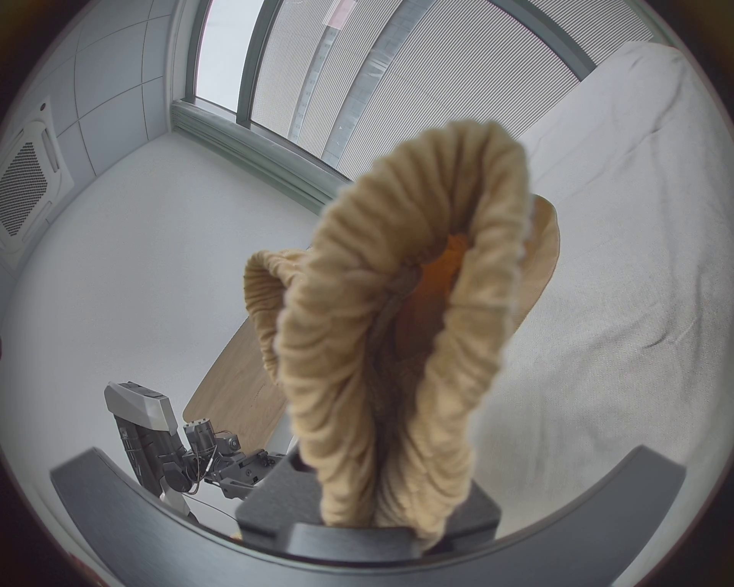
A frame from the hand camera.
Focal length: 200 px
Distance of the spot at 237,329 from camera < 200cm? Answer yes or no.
yes
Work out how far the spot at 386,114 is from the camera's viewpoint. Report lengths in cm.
90.7cm, roughly.
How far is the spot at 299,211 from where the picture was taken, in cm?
Maybe 138.0cm.
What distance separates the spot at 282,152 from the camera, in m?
1.084m.
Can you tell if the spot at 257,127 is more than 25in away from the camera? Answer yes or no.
yes
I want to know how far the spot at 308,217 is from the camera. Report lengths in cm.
Roughly 139.1cm.
